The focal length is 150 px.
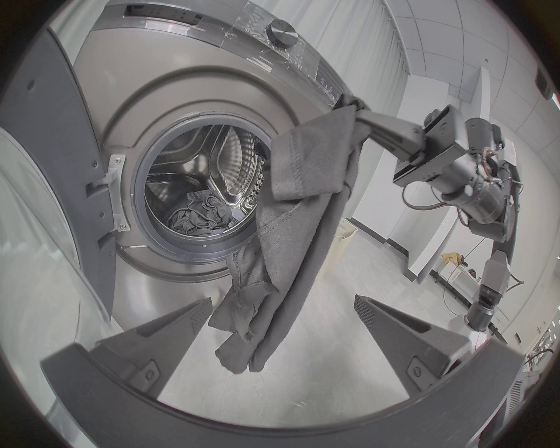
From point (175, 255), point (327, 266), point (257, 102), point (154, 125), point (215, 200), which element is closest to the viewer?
point (154, 125)

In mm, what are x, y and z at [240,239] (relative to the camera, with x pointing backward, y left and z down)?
(-409, 110, 43)

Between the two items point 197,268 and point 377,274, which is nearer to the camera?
point 197,268

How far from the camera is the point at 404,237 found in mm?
1981

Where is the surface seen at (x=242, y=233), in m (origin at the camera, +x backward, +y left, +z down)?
(-0.425, 0.108, 0.028)

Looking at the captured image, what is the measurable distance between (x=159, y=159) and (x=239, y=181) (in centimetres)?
31.2

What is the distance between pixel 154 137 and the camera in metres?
0.16

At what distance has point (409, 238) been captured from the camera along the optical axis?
1.91m

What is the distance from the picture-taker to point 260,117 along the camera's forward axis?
0.815 feet

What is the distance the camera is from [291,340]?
51.2cm

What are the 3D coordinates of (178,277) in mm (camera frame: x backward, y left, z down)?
(-314, 248, 132)

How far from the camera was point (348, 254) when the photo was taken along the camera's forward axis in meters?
1.39

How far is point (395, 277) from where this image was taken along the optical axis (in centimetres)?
130.5

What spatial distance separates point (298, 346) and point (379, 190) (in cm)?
245.2

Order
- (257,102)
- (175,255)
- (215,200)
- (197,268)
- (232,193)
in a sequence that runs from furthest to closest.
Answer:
(232,193) → (215,200) → (197,268) → (175,255) → (257,102)

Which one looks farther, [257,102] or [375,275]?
[375,275]

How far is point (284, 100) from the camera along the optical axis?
0.797 feet

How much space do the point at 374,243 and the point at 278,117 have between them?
2.28m

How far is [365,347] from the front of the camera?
1.788 ft

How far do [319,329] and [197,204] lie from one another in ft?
2.33

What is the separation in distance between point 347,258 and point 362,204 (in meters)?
1.46

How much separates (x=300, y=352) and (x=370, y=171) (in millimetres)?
2413

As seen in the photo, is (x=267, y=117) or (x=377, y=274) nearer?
(x=267, y=117)
